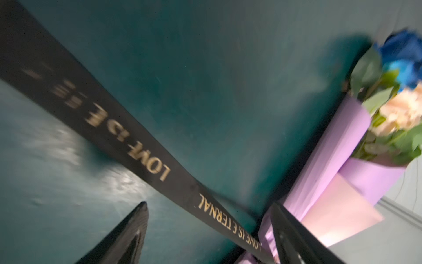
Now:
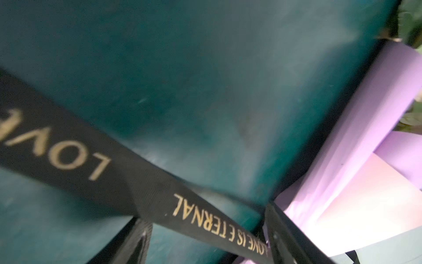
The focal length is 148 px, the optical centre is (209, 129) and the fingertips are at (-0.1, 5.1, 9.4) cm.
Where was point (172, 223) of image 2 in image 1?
[197, 213]
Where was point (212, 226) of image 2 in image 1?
[221, 219]
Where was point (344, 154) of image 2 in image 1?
[317, 173]
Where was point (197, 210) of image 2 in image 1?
[212, 207]
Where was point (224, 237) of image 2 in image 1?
[229, 229]
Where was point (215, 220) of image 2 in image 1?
[224, 216]
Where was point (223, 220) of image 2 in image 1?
[229, 217]
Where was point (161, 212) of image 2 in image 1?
[192, 204]
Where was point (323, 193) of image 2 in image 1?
[303, 202]
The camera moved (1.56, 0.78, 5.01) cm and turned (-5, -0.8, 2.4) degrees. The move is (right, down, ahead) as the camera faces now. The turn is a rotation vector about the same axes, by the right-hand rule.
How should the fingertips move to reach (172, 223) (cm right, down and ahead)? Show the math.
Match in image 1: (197, 213)
Lens distortion: small
Corrected for the turn = (197, 213) rotated by (5, 0.8, -2.4) degrees = (203, 197)
Disparity in x = 203 - 172 = 31 px
Pixels from centre = 203 - 209 = -6 px
Depth = (focal length * move right - pixels from centre * move ahead) / disparity = (148 * 1.56 - (-6) * 5.01) / 31 = (230.88 - (-30.06)) / 31 = 260.94 / 31 = 8.4 cm
Right of the camera ~ -2.1 cm
Down from the camera ~ 5.0 cm
Offset = (right, down, depth) - fingertips = (-2.1, 5.0, 8.4) - (-0.1, 5.1, 9.4) = (-2.0, -0.1, -1.0) cm
Between the fingers? maybe
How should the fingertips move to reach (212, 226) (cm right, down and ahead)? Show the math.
Match in image 1: (221, 219)
Lens distortion: small, but non-square pixels can throw off triangulation
Estimated depth ~ 9.8 cm
Right of the camera ~ 0.2 cm
Down from the camera ~ 6.0 cm
Offset = (right, down, depth) - fingertips = (0.2, 6.0, 9.8) - (-0.1, 5.1, 9.4) = (0.3, 0.9, 0.4) cm
Between the fingers? maybe
